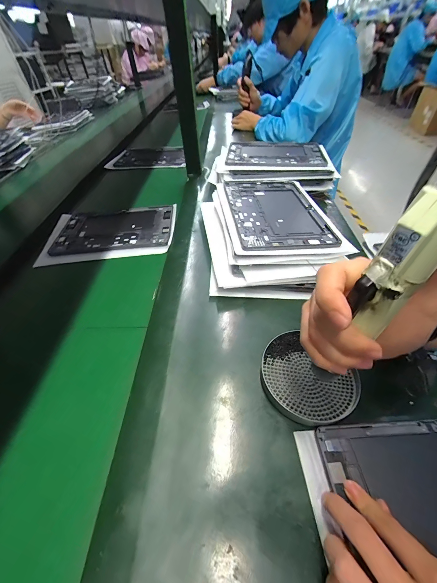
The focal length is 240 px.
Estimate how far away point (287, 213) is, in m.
0.484
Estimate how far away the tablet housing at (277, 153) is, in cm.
66.5
